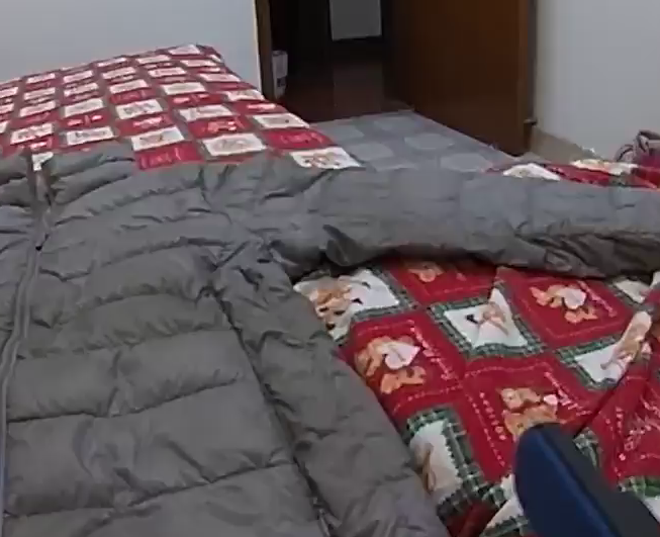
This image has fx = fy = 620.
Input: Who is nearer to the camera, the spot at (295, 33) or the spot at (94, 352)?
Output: the spot at (94, 352)
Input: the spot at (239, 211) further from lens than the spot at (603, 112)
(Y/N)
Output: N
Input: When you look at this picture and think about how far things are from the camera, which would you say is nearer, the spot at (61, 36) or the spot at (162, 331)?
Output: the spot at (162, 331)
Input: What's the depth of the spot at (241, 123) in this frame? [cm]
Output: 85.6 centimeters
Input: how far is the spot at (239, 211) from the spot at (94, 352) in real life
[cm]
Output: 19.1 centimeters
